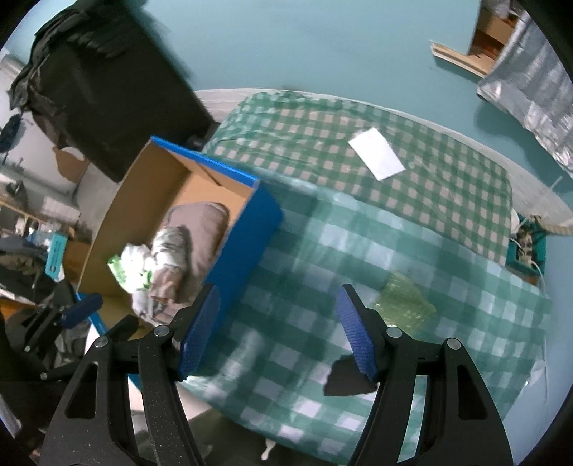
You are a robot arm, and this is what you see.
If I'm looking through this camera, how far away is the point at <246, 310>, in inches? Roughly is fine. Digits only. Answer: 12
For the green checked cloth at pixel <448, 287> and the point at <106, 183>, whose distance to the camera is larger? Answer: point at <106, 183>
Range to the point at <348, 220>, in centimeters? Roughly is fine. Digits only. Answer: 30
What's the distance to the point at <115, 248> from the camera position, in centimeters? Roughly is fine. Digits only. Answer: 31
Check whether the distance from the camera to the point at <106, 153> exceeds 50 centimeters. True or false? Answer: true
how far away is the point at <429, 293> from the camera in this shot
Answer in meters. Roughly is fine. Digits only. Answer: 0.24
